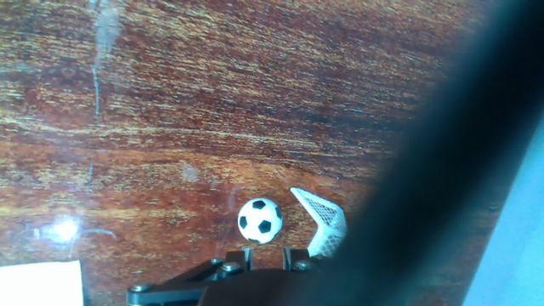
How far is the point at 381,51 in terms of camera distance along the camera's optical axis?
0.313 meters

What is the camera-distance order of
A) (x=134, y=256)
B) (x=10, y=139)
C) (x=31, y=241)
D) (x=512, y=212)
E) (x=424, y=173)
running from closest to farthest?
(x=10, y=139) → (x=31, y=241) → (x=134, y=256) → (x=424, y=173) → (x=512, y=212)

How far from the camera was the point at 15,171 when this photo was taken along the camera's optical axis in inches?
10.03

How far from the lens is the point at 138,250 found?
0.303m

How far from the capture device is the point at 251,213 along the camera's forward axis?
11.64 inches

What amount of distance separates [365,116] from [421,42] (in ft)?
0.250

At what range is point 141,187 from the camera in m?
0.286

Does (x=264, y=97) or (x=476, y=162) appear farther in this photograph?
(x=476, y=162)

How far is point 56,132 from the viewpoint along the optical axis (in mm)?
255

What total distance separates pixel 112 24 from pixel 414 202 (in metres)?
0.309

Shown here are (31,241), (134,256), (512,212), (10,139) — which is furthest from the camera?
(512,212)

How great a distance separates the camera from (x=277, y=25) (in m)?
0.278

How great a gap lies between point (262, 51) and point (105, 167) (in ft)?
0.457

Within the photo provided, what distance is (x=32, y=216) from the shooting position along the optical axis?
0.880ft

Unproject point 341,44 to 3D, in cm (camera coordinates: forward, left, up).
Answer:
(29.9, -5.2, 8.2)

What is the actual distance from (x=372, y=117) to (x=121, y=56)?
0.672ft

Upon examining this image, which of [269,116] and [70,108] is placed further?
[269,116]

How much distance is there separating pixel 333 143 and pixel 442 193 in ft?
0.476

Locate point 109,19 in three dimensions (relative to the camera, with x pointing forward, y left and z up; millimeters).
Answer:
(242, 103, 81)

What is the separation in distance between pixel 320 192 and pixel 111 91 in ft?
0.621

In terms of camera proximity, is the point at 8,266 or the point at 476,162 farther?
the point at 476,162

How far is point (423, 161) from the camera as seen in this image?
0.370m

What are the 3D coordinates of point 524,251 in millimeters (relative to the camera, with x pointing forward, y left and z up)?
(473, -306, -125)
